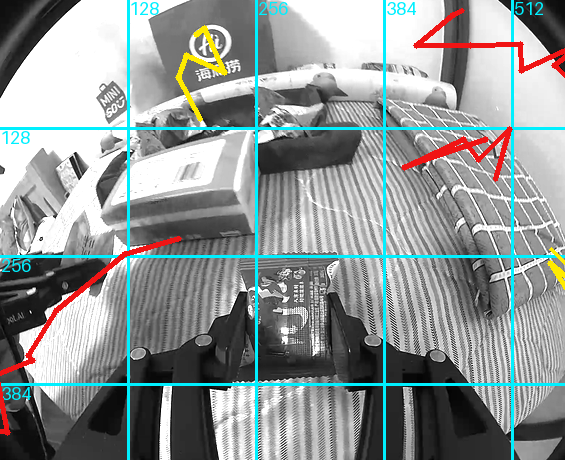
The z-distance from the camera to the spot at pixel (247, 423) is 10.3 centimeters.
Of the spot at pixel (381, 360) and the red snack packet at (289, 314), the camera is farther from the red snack packet at (289, 314).
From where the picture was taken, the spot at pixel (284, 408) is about 10.8 centimeters away.
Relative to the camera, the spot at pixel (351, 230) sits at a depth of 18.6 centimeters.
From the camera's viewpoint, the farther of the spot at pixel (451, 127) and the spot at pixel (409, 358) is the spot at pixel (451, 127).
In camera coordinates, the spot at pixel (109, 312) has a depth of 16.1 centimeters.
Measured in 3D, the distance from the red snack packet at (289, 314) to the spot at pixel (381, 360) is 4.7 centimeters.
